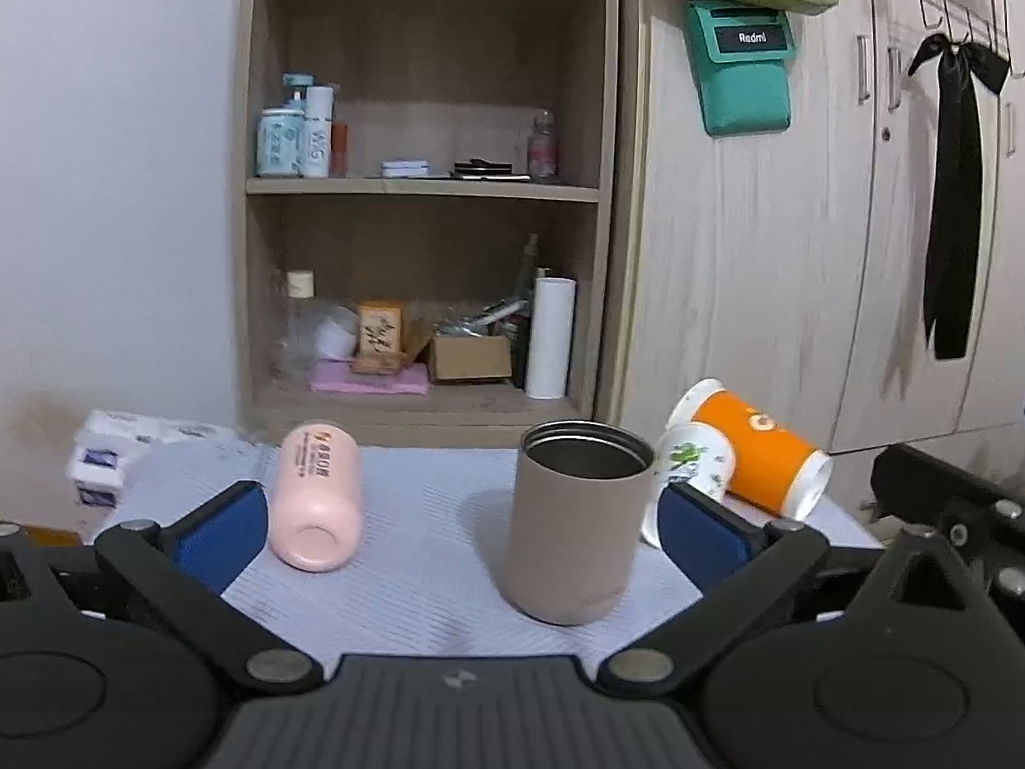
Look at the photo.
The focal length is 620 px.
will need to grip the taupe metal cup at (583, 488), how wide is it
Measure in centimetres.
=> 7.0 centimetres.
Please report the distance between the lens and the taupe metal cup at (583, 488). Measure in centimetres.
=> 29.5 centimetres.
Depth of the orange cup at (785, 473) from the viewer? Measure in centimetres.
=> 42.3 centimetres.
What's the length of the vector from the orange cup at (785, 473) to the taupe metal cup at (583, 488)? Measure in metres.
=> 0.234 metres.
